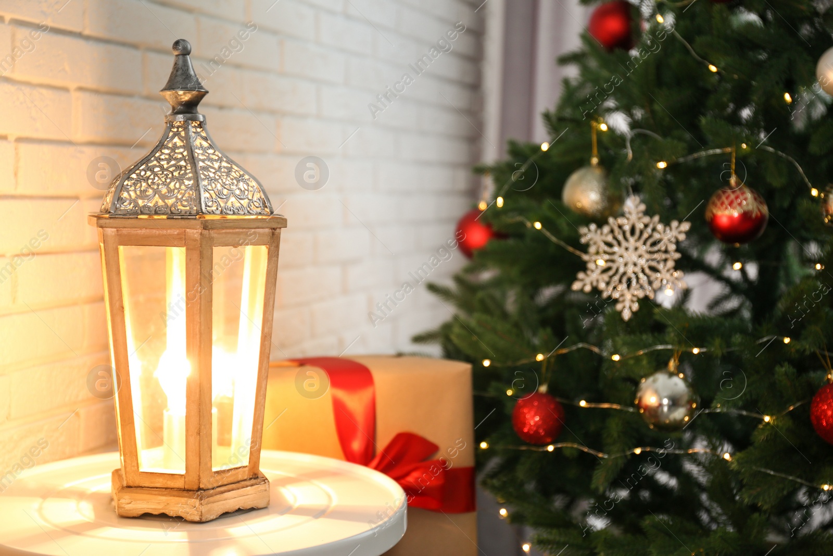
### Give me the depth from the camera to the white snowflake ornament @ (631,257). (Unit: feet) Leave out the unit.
4.4

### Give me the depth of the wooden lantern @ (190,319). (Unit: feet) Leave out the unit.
3.3

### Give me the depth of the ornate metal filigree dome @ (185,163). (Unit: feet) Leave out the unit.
3.4

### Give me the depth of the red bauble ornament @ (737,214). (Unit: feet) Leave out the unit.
4.1

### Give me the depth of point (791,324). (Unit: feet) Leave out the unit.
4.1

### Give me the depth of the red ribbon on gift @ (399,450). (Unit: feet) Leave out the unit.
4.0

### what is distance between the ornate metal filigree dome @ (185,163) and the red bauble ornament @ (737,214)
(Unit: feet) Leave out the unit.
2.0

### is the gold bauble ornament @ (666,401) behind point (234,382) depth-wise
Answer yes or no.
yes

